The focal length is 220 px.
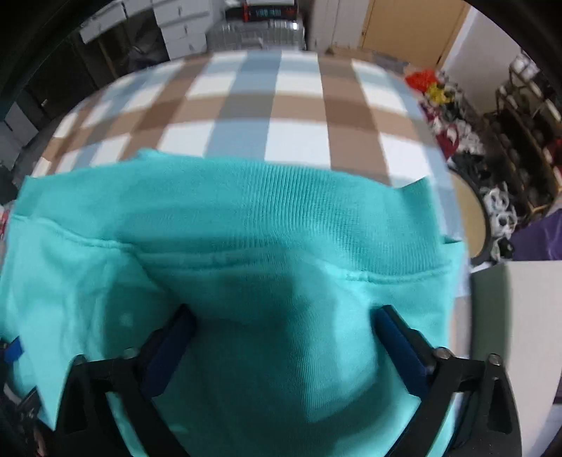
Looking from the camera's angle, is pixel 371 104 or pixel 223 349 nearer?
pixel 223 349

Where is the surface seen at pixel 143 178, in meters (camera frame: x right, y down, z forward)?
(-0.085, -0.037, 0.103)

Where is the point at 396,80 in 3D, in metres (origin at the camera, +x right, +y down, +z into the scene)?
(0.199, -0.293, 0.277)

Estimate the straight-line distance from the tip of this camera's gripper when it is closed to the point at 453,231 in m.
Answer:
0.181

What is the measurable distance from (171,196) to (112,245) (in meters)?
0.052

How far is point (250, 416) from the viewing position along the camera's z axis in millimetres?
77

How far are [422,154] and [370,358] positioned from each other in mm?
236

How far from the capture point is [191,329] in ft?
0.308

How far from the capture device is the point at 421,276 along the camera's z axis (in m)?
0.098

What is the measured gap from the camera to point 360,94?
0.814 feet

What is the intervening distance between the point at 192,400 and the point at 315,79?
376 mm

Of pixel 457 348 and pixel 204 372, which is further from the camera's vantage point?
pixel 457 348

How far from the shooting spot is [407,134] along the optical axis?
0.220m

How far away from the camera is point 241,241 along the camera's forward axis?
9.4cm

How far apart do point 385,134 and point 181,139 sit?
9.42 inches

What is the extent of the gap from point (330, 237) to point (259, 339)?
0.187 ft

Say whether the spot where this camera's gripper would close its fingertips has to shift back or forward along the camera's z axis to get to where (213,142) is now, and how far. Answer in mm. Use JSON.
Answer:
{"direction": "forward", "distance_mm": 76}

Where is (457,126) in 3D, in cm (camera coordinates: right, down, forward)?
(85.2, -57.6, 71.5)

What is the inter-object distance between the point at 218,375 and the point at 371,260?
95mm

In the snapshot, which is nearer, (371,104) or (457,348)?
(457,348)

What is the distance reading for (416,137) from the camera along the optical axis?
0.219 metres

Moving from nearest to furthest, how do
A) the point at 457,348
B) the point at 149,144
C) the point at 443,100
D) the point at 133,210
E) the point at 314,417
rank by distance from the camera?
the point at 314,417, the point at 133,210, the point at 457,348, the point at 149,144, the point at 443,100

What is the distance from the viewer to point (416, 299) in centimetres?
9.7

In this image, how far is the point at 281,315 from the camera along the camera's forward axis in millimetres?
89

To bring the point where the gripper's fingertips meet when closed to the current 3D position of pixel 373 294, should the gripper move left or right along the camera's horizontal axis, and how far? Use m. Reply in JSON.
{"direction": "right", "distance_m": 0.042}

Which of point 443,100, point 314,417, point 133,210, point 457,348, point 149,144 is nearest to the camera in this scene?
point 314,417

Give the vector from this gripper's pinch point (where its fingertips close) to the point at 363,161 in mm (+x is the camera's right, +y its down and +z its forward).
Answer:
(78, -119, 75)
